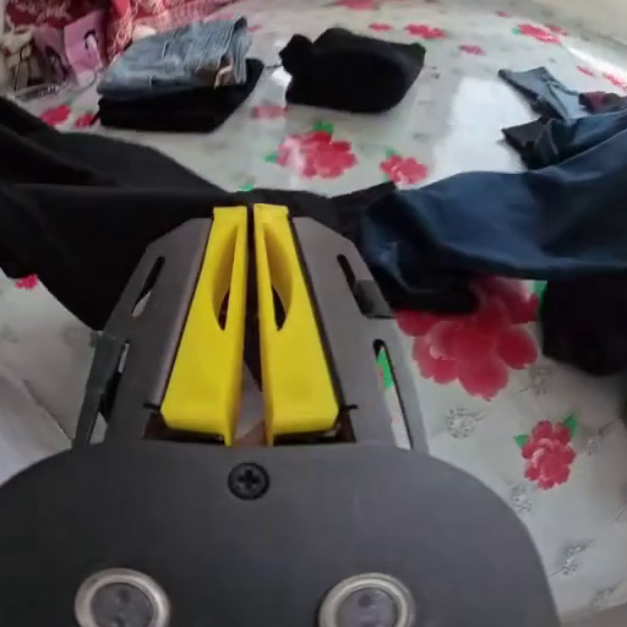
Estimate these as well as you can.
So how far away from us is point x=227, y=176 in this picture?
=> 0.669 m.
Is it point x=414, y=178 or point x=43, y=399 that's closer to the camera?
=> Point x=43, y=399.
Quick one: point x=435, y=385 or point x=338, y=140, which is farther out from the camera?
=> Point x=338, y=140.
I'd like the distance from the camera to point x=339, y=98.
=> 0.753 m.
What is the distance between the camera and point x=320, y=150?
=> 0.710 m.
Measure the straight-line distance from point x=43, y=399 to point x=435, y=385.
=> 0.576 m.
